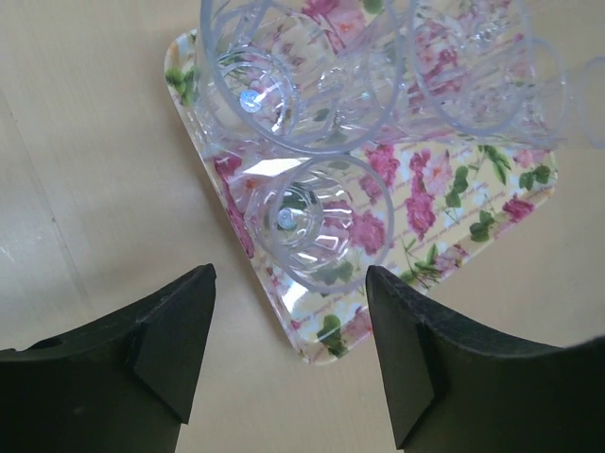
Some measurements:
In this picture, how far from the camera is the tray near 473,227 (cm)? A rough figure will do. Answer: 31 centimetres.
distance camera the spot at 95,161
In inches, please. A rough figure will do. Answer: 7 inches.
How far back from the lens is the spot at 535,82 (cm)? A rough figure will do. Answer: 33 centimetres.
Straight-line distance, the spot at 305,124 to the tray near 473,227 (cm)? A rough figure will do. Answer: 18 centimetres.
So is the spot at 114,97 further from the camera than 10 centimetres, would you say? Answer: Yes.
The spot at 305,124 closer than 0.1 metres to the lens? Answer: No.
